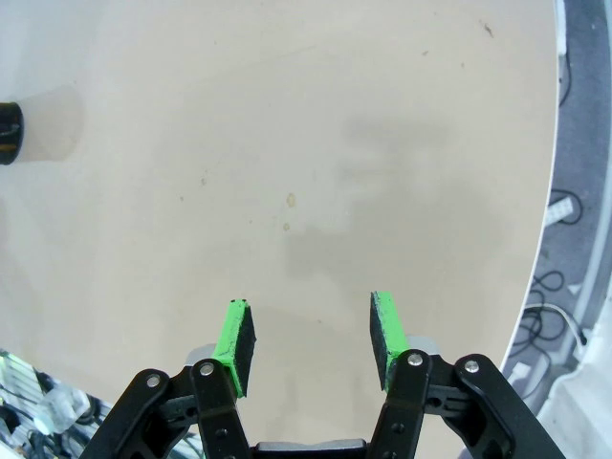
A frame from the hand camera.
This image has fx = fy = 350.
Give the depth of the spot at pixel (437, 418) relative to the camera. Somewhere near 31.4 cm.
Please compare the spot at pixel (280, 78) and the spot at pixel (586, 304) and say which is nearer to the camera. Closer: the spot at pixel (280, 78)
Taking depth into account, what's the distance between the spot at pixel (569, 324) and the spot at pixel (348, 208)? Somewhere around 132.7 cm.
